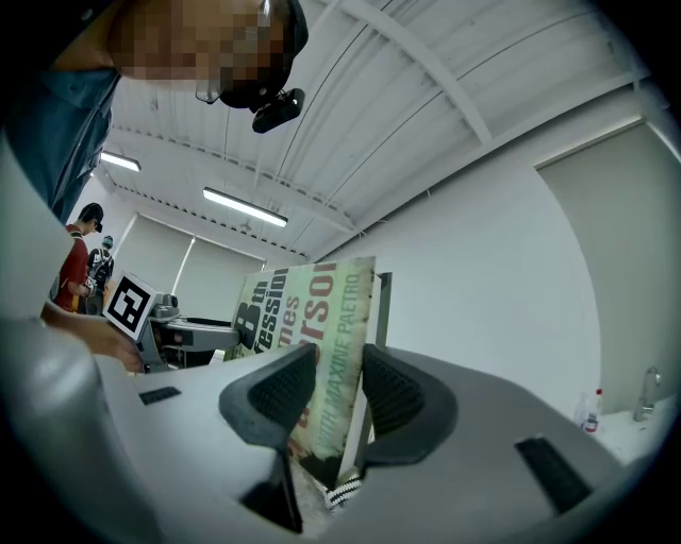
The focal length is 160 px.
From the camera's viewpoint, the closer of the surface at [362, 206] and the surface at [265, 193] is the surface at [265, 193].
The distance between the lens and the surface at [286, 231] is 2.87 m.
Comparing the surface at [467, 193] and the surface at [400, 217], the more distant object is the surface at [400, 217].
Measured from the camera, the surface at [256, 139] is 1.25 m away.
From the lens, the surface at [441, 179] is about 1.25 m away.
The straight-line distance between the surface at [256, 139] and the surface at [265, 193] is 0.64 m.
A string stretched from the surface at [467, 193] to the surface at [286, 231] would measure 2.76 m.
